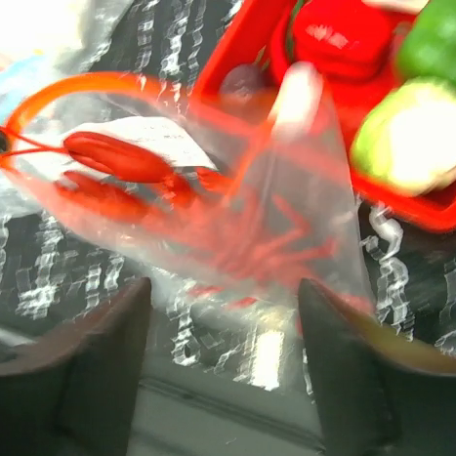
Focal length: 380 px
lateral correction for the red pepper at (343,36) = right
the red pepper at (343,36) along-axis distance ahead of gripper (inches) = 12
